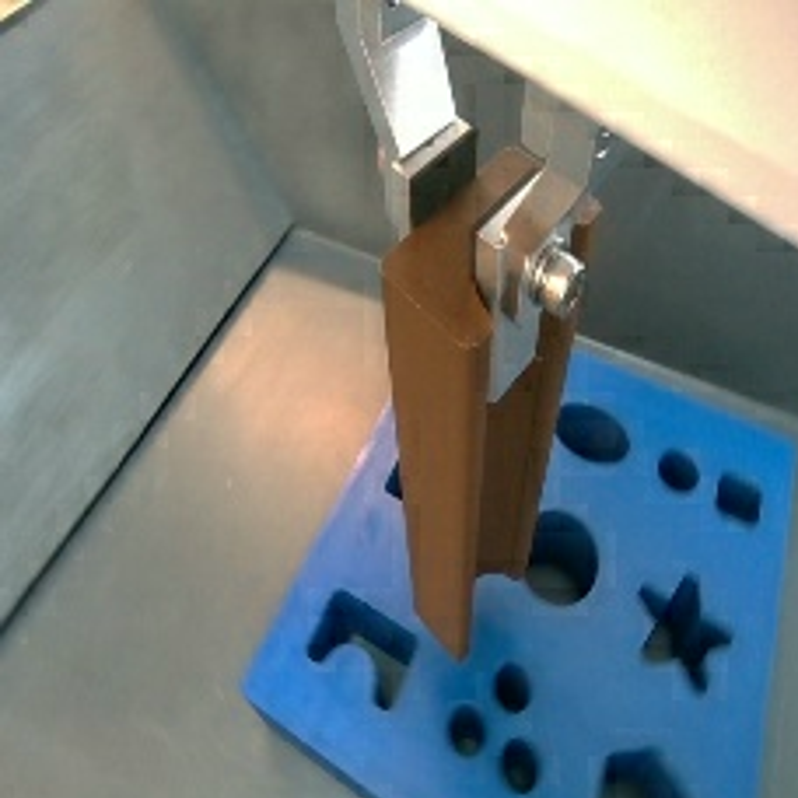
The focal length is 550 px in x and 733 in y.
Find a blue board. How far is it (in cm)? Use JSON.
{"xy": [603, 726], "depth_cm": 25.2}
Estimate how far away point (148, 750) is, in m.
0.305
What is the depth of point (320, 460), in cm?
38.7
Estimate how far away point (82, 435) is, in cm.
37.6
